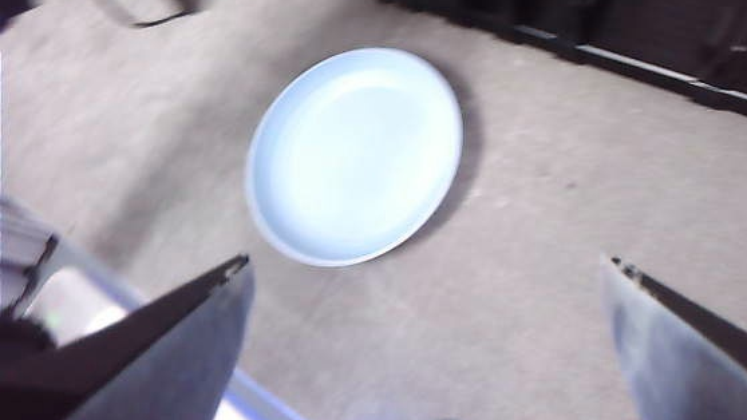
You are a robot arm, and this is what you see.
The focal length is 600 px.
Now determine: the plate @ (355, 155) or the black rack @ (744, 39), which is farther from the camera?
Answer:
the plate
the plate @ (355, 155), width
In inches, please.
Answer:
7.8 inches
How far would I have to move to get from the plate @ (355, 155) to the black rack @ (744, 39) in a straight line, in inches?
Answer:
12.7 inches
